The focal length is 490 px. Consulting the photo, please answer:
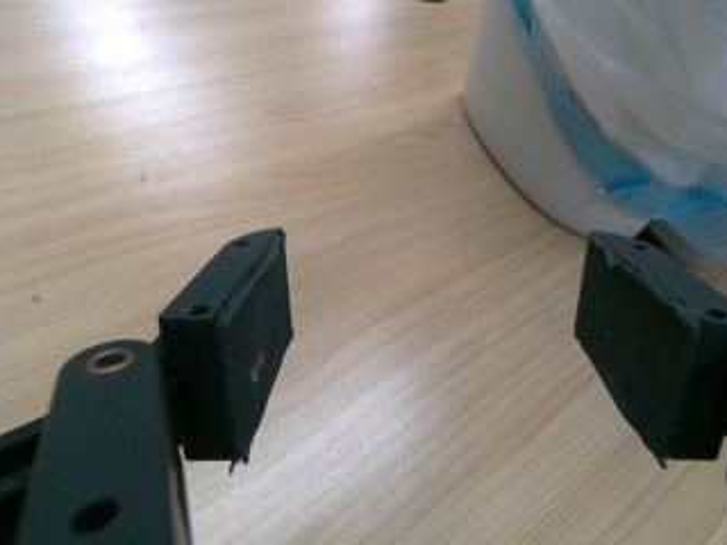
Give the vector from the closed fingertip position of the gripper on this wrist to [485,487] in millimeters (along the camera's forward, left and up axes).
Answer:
(68, -26, -77)

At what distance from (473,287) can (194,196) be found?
0.480 feet

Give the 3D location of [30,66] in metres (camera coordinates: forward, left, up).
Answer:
(0.308, 0.196, 0.122)

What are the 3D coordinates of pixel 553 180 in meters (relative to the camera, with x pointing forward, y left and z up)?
(0.258, -0.102, 0.050)

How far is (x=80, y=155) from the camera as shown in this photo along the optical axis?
0.866 feet

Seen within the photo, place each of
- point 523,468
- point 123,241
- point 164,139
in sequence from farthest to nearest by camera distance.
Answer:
point 164,139
point 123,241
point 523,468

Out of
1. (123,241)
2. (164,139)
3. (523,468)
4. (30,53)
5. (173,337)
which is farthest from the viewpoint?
(30,53)

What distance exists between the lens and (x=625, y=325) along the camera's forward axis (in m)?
0.088

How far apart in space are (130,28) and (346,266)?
25.0cm

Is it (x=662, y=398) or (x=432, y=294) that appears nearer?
(x=662, y=398)

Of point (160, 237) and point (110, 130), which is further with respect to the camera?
point (110, 130)

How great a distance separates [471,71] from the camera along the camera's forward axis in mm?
321

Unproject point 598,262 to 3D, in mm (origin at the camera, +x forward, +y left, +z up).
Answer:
(98, -49, 2)

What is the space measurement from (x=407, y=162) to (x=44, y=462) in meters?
0.257

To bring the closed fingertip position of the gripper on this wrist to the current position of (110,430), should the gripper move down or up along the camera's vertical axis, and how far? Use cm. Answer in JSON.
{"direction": "down", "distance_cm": 1.7}

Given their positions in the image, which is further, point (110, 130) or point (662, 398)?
point (110, 130)

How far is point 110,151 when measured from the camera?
0.882 ft

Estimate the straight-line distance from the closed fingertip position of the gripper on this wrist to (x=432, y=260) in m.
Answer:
0.136

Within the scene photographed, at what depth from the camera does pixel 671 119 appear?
18.4 centimetres

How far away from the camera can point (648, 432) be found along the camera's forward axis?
0.266 ft

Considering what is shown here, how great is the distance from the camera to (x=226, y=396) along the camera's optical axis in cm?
7.8

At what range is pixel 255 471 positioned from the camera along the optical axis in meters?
0.175

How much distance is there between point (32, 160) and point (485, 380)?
0.244 metres

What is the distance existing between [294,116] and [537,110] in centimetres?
14.5

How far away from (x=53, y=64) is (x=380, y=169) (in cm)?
20.9

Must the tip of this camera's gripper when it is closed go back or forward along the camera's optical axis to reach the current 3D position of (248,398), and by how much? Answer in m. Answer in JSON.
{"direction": "back", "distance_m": 0.024}

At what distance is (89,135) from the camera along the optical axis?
27.5cm
